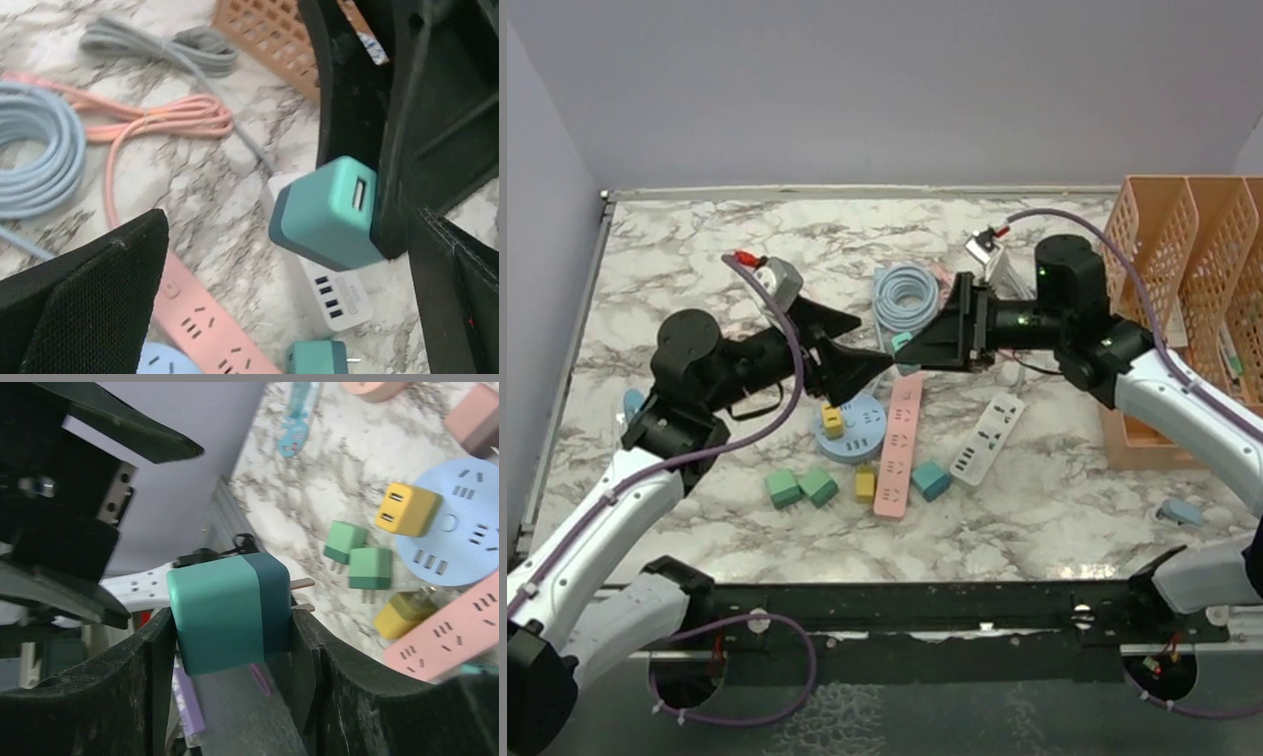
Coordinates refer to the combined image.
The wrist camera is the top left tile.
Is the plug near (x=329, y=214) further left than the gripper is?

nope

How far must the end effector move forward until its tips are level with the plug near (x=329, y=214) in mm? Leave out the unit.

9

